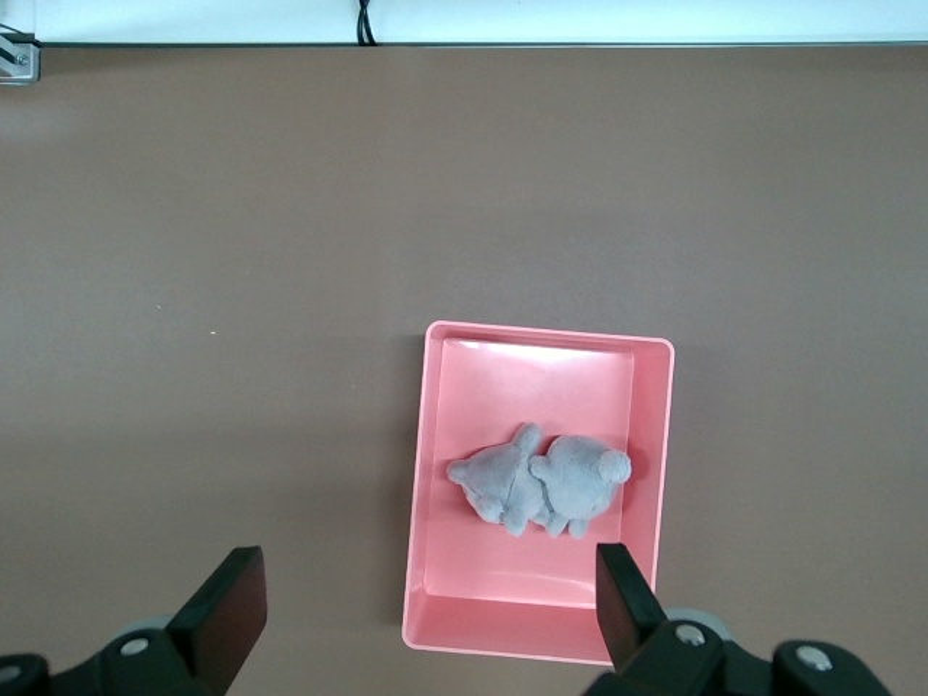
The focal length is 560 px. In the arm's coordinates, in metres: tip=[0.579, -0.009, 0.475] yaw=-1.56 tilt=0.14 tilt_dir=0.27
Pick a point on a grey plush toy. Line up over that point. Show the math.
Grey plush toy: at (582, 471)
Where the gripper would land: (470, 411)
Error right in the picture ≈ 0.114 m
Error up in the picture ≈ -0.057 m
Picture right, in the arm's axes = (cos(yaw), sin(yaw)) = (cos(-1.56), sin(-1.56)) = (0.011, -1.000)
Picture up, in the arm's axes = (-sin(yaw), cos(yaw)) = (1.000, 0.011)
Move = error right × picture right + error up × picture up = 0.114 × (0.011, -1.000) + (-0.057) × (1.000, 0.011) = (-0.056, -0.115) m
Goal = tip + move = (0.579, -0.009) + (-0.056, -0.115) = (0.523, -0.124) m
Distance to move = √((-0.056)² + (-0.115)²) = 0.128 m
Already lined up (within 0.02 m)? 0.128 ≥ 0.02, so no
